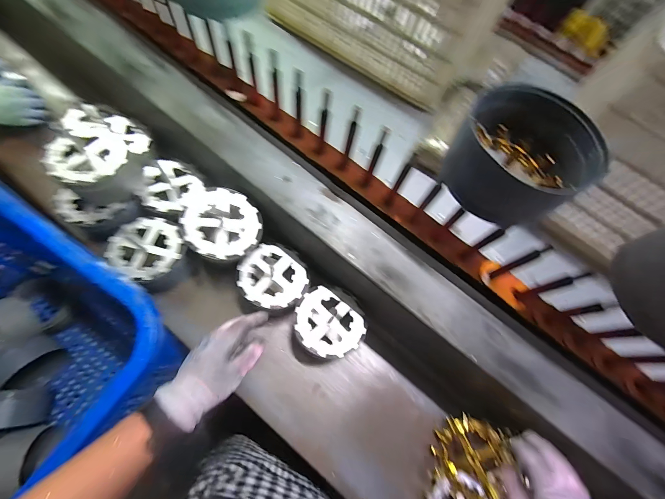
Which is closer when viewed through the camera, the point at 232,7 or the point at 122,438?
the point at 122,438

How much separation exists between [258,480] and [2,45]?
1.191m

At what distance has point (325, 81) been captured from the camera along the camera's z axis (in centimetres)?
62.3

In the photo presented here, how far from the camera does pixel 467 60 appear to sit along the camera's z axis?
660 mm

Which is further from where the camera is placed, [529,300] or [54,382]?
[54,382]

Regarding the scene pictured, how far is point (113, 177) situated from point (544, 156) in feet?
2.305

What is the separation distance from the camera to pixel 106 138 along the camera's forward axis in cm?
56.0

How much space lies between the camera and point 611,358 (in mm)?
444

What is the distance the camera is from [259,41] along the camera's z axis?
0.447 meters

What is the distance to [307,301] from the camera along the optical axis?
55.3cm

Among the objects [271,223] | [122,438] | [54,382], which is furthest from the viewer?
[54,382]

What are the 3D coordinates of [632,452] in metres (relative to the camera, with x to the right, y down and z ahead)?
(0.441, 0.297, 0.429)

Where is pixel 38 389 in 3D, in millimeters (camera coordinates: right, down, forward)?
(-726, 345, 724)

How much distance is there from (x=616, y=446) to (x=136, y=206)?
0.910m

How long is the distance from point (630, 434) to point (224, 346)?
59.1cm

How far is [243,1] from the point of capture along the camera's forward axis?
39.1 centimetres

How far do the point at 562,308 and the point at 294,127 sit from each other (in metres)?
0.526

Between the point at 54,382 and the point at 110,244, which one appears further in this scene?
the point at 54,382

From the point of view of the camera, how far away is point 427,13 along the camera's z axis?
2.197ft

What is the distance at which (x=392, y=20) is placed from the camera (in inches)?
27.76

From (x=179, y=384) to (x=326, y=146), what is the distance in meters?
0.412

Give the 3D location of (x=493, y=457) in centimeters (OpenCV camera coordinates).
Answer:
(26.4, 34.3, 48.2)

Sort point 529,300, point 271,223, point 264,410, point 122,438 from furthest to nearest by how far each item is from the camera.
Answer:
point 271,223, point 264,410, point 529,300, point 122,438
